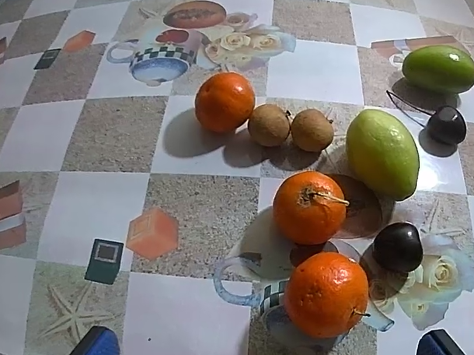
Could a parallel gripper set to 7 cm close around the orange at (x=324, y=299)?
Yes.

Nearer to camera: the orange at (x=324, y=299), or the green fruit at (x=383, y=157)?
Going with the orange.

